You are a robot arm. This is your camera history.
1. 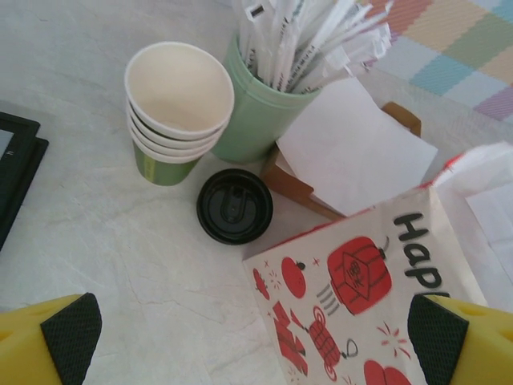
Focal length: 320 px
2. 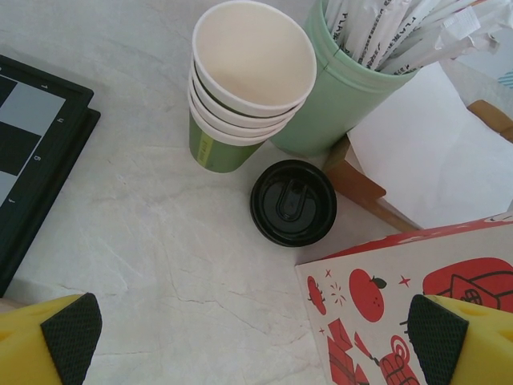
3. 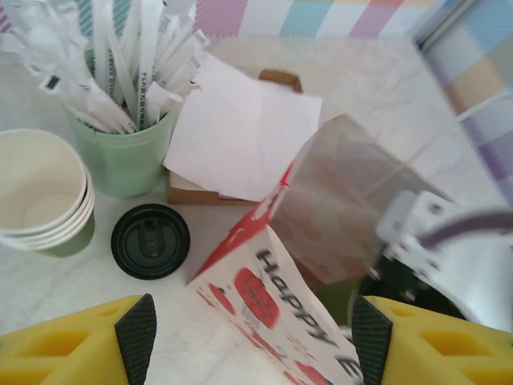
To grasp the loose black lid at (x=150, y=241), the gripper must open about 9.0 centimetres.
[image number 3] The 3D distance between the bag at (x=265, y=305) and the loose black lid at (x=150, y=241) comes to 20.3 centimetres.
